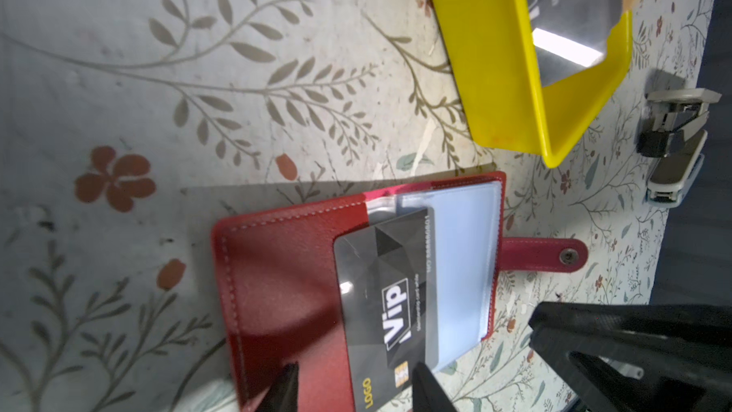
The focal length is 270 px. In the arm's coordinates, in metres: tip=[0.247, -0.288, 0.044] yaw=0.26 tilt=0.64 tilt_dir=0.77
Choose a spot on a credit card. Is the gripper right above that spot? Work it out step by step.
Credit card: pixel (389, 296)
Going straight down, the gripper lands at: (333, 357)
Offset right in the image: about 0.025 m
Offset up in the image: about 0.019 m
Image right, in the arm's axes = (cos(yaw), sin(yaw)) = (cos(0.26), sin(0.26)) = (0.966, 0.257)
Image up, in the arm's axes = (-sin(yaw), cos(yaw)) = (-0.257, 0.966)
Move = offset right * image right + offset up * image up = 0.025 * (0.966, 0.257) + 0.019 * (-0.257, 0.966) = (0.019, 0.025) m
Goal = tip + move = (0.247, -0.288) + (0.019, 0.025) = (0.266, -0.263) m
Length of the move = sqrt(0.019^2 + 0.025^2) = 0.031 m
Lined up (within 0.02 m)? 0.031 >= 0.02, so no
